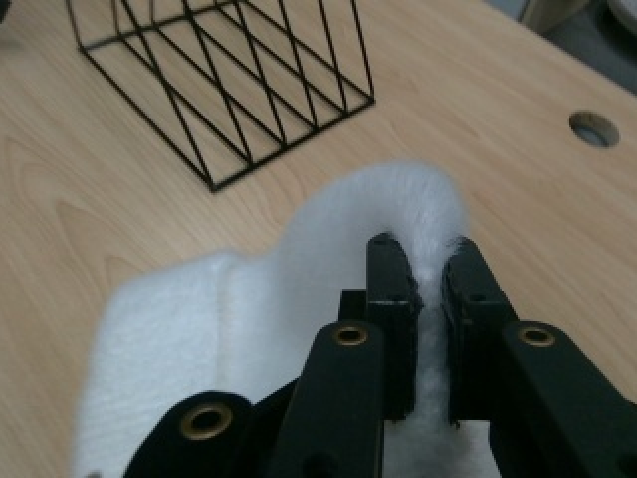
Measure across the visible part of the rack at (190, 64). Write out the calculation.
Real size ≈ 20.0 cm
Edges: (122, 95), (373, 95)
Size in pixels = 373 - 122 = 251 px
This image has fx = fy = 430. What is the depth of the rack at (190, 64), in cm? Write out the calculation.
Distance from the camera = focal length * real size / size in pixels = 430 * 20.0 / 251 = 34.3 cm
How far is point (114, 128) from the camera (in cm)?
31.7
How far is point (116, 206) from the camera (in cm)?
28.2
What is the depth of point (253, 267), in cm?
26.6
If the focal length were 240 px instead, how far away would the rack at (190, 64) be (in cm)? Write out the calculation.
Distance from the camera = focal length * real size / size in pixels = 240 * 20.0 / 251 = 19.1 cm
